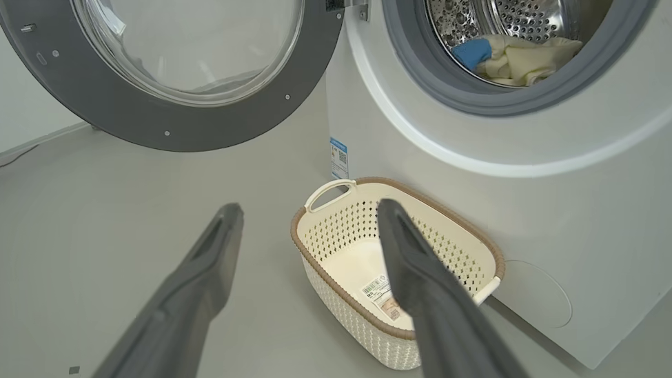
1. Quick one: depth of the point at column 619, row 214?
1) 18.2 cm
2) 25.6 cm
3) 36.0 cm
3
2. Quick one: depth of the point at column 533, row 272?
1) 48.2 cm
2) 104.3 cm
1
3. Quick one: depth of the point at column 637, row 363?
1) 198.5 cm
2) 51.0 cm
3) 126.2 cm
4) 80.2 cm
2
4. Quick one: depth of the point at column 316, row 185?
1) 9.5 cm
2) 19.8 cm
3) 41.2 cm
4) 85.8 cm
4
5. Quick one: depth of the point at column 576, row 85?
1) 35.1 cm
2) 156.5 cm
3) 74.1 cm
1
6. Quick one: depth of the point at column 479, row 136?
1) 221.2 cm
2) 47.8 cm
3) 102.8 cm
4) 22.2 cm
2
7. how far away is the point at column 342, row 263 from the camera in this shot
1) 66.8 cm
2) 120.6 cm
1
